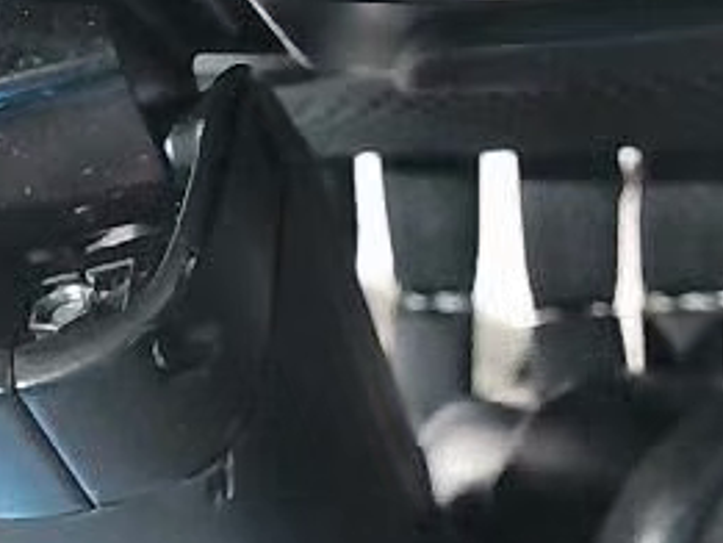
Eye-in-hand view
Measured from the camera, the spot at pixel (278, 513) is 2.7 inches away.
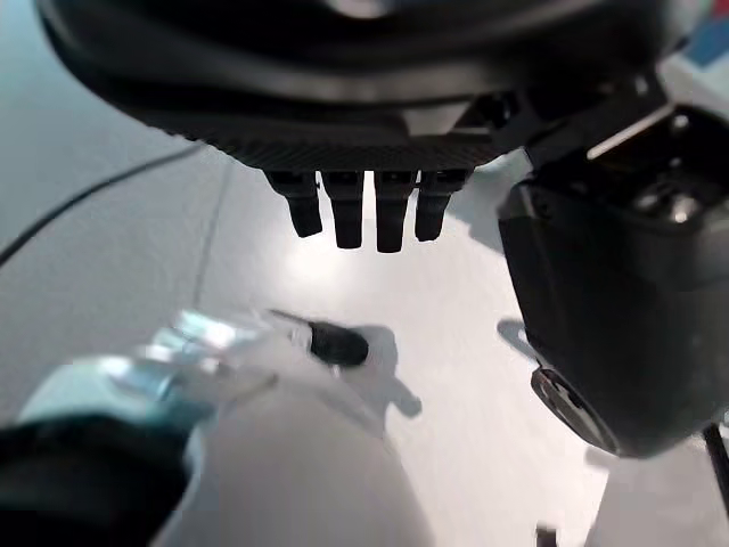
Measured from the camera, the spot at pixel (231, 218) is 23.3 inches away.
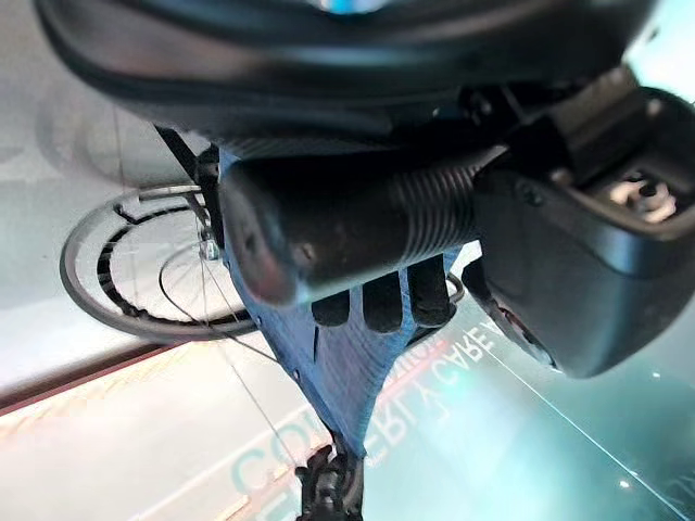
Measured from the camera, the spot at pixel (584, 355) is 2.7 inches away.
